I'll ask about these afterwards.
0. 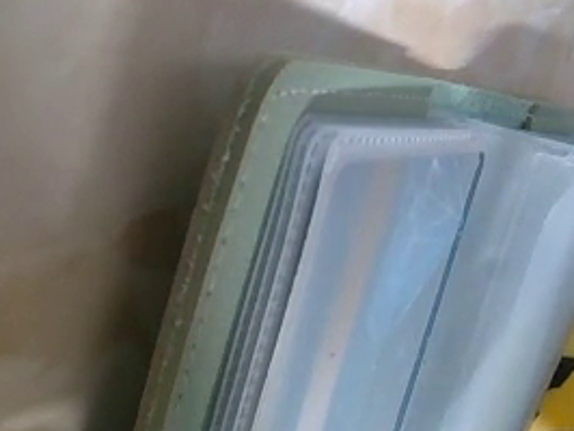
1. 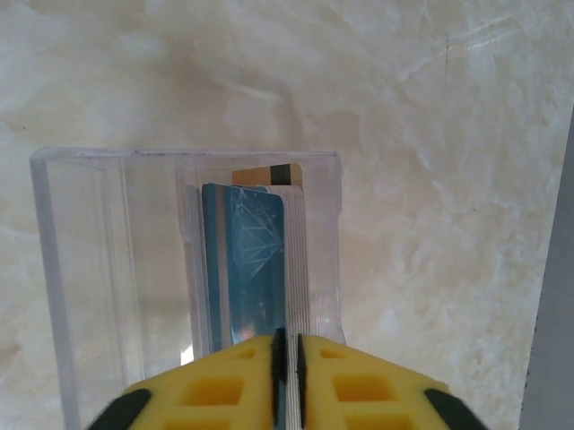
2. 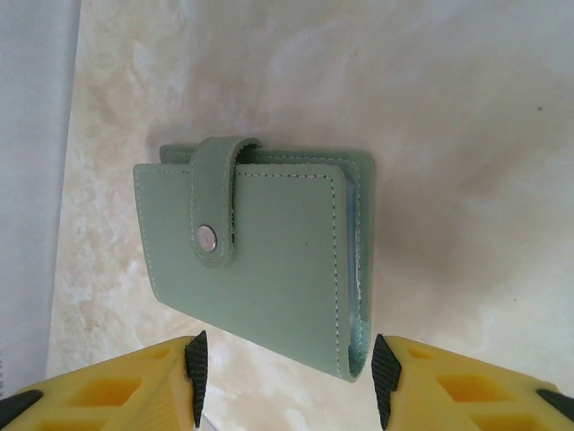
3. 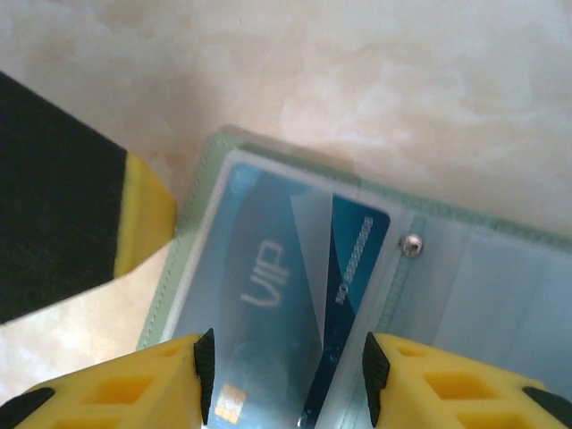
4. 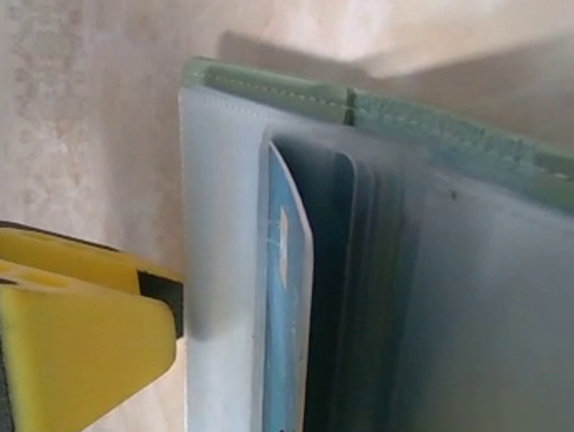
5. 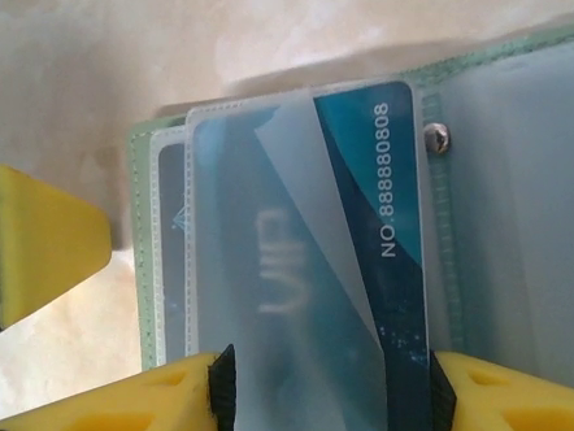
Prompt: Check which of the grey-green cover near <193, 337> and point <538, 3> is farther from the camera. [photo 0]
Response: It's point <538, 3>.

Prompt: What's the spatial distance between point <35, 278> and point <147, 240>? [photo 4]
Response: 8.1 cm or so.

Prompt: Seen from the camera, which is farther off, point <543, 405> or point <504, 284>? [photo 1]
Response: Point <543, 405>, by depth.

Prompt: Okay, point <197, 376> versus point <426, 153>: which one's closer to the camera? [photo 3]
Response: Point <197, 376> is nearer.

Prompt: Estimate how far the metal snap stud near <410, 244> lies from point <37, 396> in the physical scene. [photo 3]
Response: Around 10.3 cm.

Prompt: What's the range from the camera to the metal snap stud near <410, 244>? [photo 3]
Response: The metal snap stud near <410, 244> sits about 11.5 cm away.

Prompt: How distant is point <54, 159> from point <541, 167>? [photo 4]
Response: Estimated: 30.8 cm.

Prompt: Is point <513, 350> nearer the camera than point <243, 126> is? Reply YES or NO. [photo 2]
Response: YES

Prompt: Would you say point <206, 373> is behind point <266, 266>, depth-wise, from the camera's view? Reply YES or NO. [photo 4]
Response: YES

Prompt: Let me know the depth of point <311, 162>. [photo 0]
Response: 9.0 cm.

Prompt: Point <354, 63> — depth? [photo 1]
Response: 19.7 cm, roughly.

